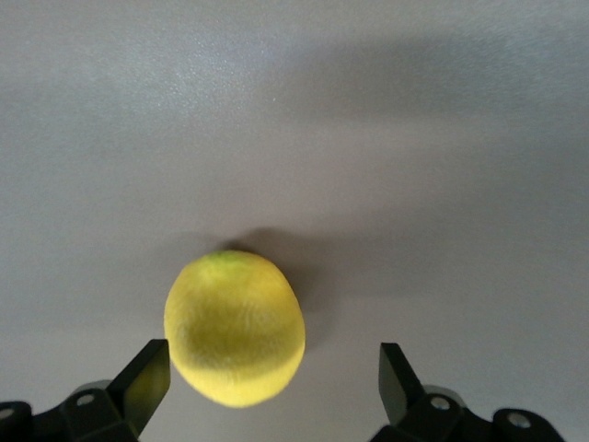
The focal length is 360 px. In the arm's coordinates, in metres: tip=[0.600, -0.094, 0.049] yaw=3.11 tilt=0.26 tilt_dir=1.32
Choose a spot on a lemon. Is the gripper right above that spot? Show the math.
Lemon: at (234, 326)
Spot straight below the gripper: (275, 359)
Error right in the picture: about -0.017 m
Error up in the picture: about 0.019 m
Picture right, in the arm's axes = (cos(yaw), sin(yaw)) = (cos(3.11), sin(3.11)) = (-1.000, 0.032)
Picture up, in the arm's axes = (-sin(yaw), cos(yaw)) = (-0.032, -1.000)
Move = error right * picture right + error up * picture up = -0.017 * (-1.000, 0.032) + 0.019 * (-0.032, -1.000) = (0.016, -0.020) m
Target = tip + move = (0.600, -0.094) + (0.016, -0.020) = (0.616, -0.114) m
Length of the move = sqrt(0.016^2 + (-0.020)^2) = 0.026 m
Lined up (within 0.02 m)? 0.026 >= 0.02, so no
